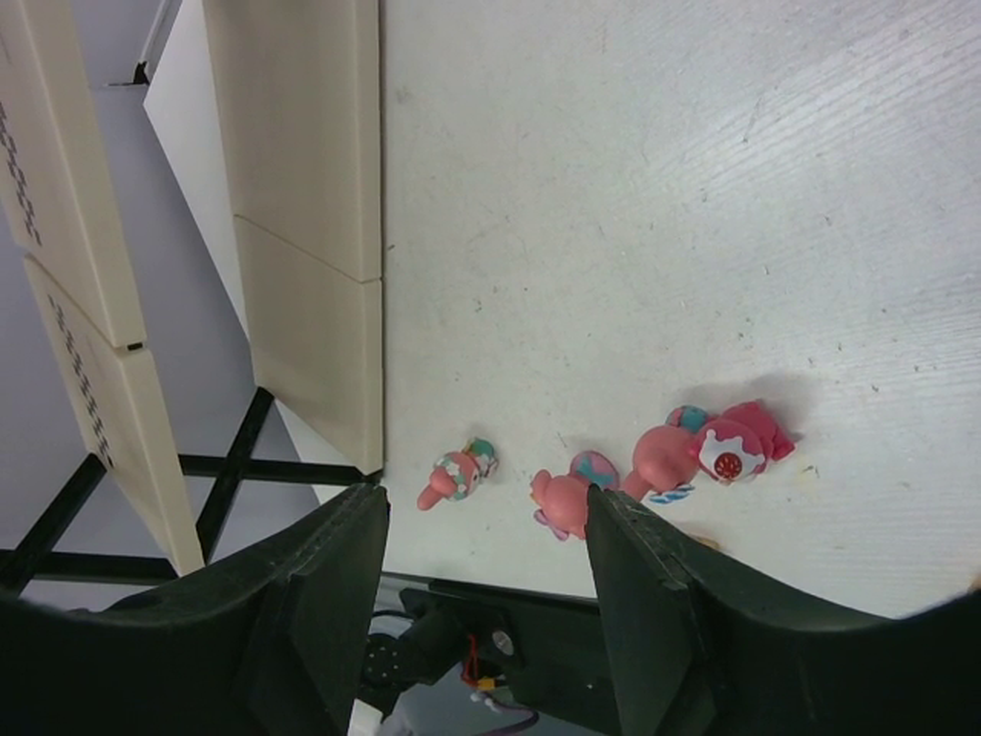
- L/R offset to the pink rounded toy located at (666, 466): right by 4.1 inches
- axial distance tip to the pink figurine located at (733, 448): 3.4 inches
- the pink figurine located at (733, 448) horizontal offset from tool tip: right by 5.1 inches
